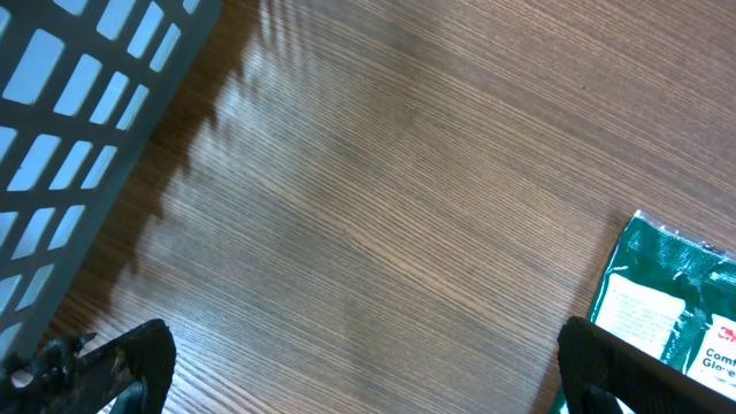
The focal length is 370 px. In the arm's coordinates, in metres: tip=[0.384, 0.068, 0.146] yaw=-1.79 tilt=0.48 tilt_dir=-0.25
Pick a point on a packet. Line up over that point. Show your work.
Packet: pixel (662, 306)
Spot straight below the gripper: (364, 262)
Gap right in the picture: about 0.201 m
Gap up in the picture: about -0.027 m
Picture right, in the arm's axes = (cos(yaw), sin(yaw)) = (cos(-1.79), sin(-1.79)) = (-0.217, -0.976)
Picture up, in the arm's axes = (-sin(yaw), cos(yaw)) = (0.976, -0.217)
Move = gap right * picture right + gap up * picture up = 0.201 * (-0.217, -0.976) + (-0.027) * (0.976, -0.217) = (-0.070, -0.190) m
Goal = tip + move = (0.384, 0.068) + (-0.070, -0.190) = (0.314, -0.122) m
Length of the move = sqrt((-0.070)^2 + (-0.190)^2) = 0.202 m
Lined up already (within 0.02 m)? 0.202 >= 0.02, so no
